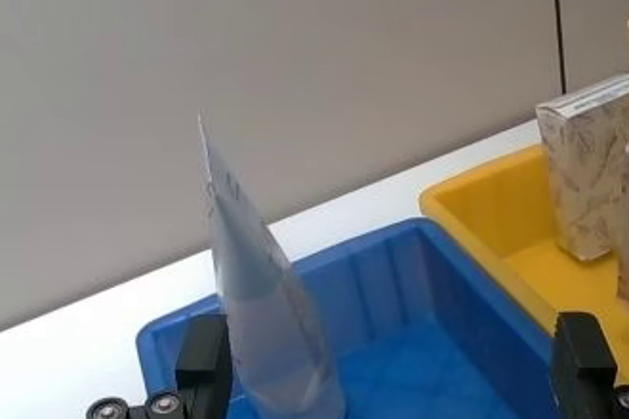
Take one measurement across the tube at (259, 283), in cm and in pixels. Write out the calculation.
True size ≈ 3.6 cm
Edges: (220, 297), (294, 272)
Apparent size = √((294 - 220)² + (297 - 272)²) = 78 px
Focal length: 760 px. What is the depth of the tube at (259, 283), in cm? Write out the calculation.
Depth = focal length · true size / apparent size = 760 · 3.6 / 78 = 35.1 cm
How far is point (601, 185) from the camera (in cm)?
45.8
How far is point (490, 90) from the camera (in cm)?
65.4
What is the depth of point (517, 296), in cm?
36.8
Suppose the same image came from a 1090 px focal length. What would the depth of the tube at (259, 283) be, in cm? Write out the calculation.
Depth = focal length · true size / apparent size = 1090 · 3.6 / 78 = 50.3 cm
